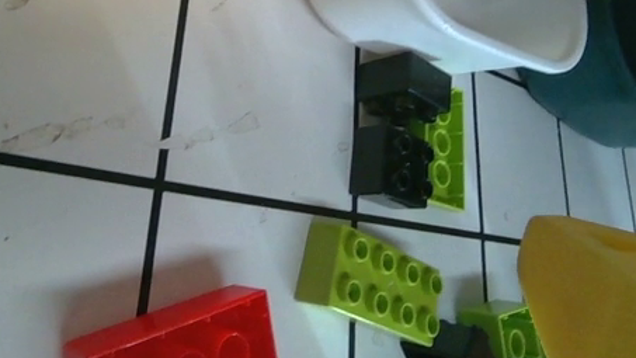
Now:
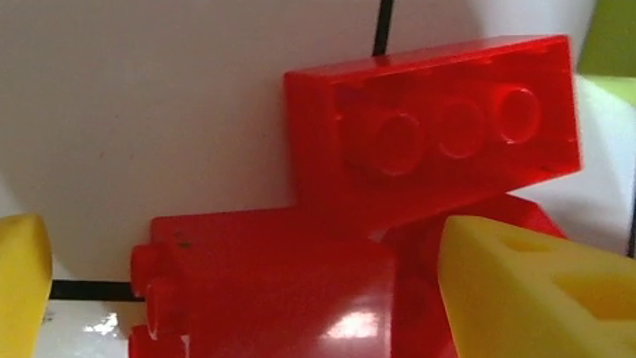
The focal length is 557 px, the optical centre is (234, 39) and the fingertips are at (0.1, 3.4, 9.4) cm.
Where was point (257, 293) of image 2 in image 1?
out of view
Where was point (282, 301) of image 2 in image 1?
out of view
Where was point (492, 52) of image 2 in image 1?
[211, 312]
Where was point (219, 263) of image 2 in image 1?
out of view
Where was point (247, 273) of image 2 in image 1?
out of view
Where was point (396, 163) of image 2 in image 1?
out of view
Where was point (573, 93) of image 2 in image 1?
[272, 331]
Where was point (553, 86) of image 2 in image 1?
[258, 328]
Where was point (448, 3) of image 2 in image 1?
[194, 264]
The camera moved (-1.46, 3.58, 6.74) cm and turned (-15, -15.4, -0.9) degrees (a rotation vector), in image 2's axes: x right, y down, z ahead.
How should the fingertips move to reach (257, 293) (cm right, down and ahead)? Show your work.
Same point in image 1: out of view, so can't triangulate
Estimated depth ≈ 8.8 cm
Right of the camera = (x - centre x) · depth / focal length = (257 - 234) · 8.8 / 557 = 0.4 cm
Down from the camera = (y - centre y) · depth / focal length = (293 - 39) · 8.8 / 557 = 4.0 cm
From the fingertips = (right, down, depth) - fingertips = (0.4, 4.0, 8.8) - (0.1, 3.4, 9.4) = (0.3, 0.6, -0.6) cm
Between the fingers? yes
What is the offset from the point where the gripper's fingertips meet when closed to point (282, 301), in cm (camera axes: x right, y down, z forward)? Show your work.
Same point in image 1: out of view, so can't triangulate
Estimated depth ≈ 8.8 cm
Right of the camera = (x - centre x) · depth / focal length = (282 - 234) · 8.8 / 557 = 0.8 cm
Down from the camera = (y - centre y) · depth / focal length = (301 - 39) · 8.8 / 557 = 4.1 cm
From the fingertips = (right, down, depth) - fingertips = (0.8, 4.1, 8.8) - (0.1, 3.4, 9.4) = (0.7, 0.7, -0.6) cm
Between the fingers? yes
